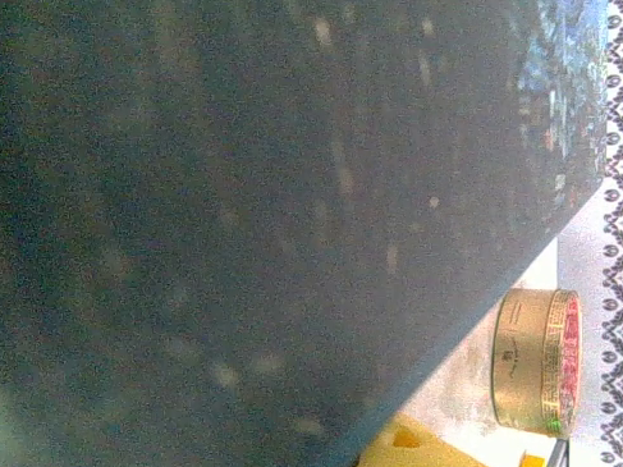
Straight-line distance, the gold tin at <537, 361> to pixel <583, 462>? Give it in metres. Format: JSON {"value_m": 0.374}
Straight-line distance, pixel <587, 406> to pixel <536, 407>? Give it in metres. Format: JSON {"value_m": 0.330}
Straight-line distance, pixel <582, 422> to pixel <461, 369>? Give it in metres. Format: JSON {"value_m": 0.404}
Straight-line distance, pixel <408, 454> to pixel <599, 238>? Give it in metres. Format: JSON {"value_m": 0.549}
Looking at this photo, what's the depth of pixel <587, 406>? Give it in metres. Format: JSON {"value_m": 0.548}
